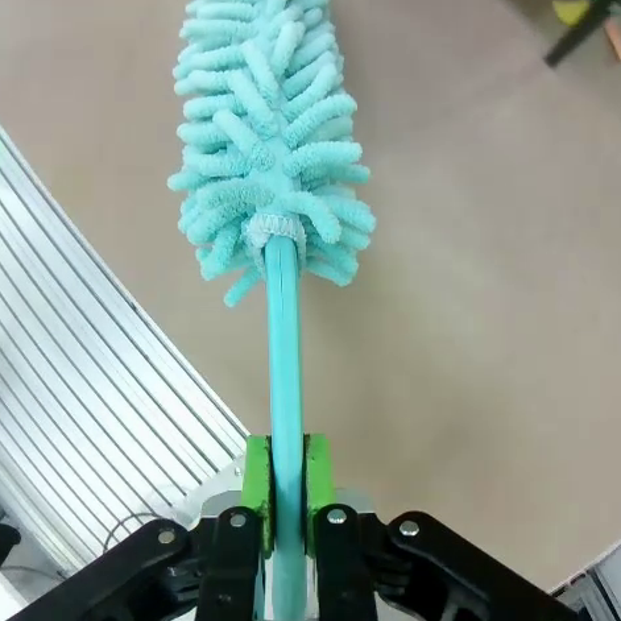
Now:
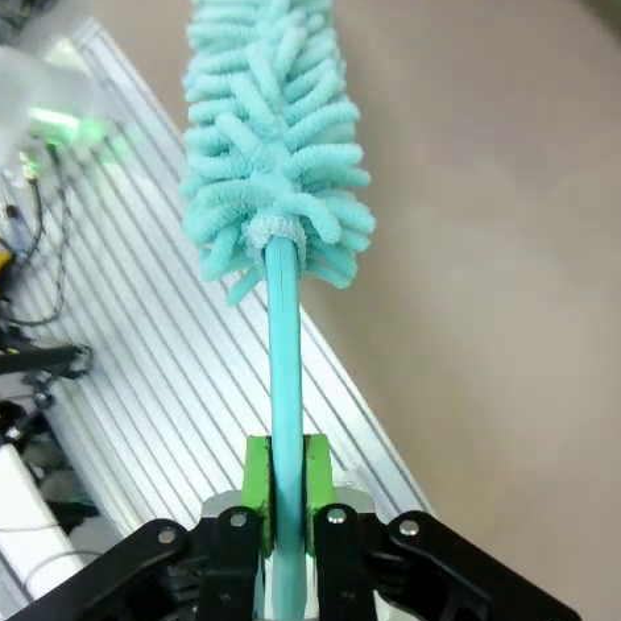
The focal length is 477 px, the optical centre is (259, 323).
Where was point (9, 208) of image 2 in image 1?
out of view
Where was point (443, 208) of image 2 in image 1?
hidden
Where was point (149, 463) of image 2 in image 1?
[51, 476]
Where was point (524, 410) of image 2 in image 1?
[392, 398]
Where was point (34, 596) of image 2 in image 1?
out of view
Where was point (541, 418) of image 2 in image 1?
[413, 404]
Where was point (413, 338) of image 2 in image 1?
[262, 334]
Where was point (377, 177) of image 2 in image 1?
hidden
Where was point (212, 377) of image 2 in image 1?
[93, 385]
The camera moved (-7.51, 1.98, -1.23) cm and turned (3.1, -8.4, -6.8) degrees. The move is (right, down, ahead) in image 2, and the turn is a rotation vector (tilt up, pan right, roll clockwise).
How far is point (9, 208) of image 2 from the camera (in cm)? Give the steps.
In image 1: out of view, so can't triangulate
Depth ≈ 72.7 cm
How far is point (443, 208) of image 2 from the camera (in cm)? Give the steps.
In image 1: hidden, so can't triangulate
Depth ≈ 37.4 cm
